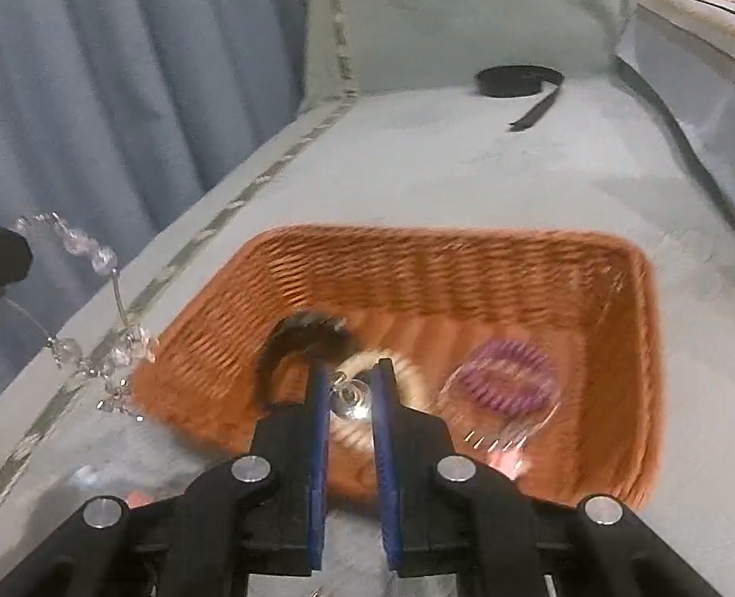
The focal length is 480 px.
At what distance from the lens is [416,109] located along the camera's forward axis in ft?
2.82

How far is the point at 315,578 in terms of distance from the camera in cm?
21.4

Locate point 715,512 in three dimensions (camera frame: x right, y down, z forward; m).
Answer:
(0.185, 0.118, 0.185)

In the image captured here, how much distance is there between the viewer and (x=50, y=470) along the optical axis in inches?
11.80

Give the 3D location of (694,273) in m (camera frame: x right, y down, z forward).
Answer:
(0.275, -0.015, 0.335)

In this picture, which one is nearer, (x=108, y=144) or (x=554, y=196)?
(x=554, y=196)

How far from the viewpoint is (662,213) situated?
41.4 centimetres

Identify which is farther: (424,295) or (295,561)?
(424,295)

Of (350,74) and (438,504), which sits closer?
(438,504)

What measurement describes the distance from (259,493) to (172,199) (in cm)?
79.7

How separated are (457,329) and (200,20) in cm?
77.4

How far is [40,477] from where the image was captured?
0.29 metres

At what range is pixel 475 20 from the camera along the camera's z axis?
0.91 metres

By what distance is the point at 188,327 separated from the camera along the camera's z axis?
1.013 feet

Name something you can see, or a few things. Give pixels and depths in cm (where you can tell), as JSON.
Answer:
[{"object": "crystal bracelet", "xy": [81, 246]}, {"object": "wicker basket", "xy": [432, 262], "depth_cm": 33.2}, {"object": "small ring", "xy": [350, 402]}]

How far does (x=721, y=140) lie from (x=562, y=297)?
1.120 ft

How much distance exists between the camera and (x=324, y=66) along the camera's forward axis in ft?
3.45

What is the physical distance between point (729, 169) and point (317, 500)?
0.53 meters
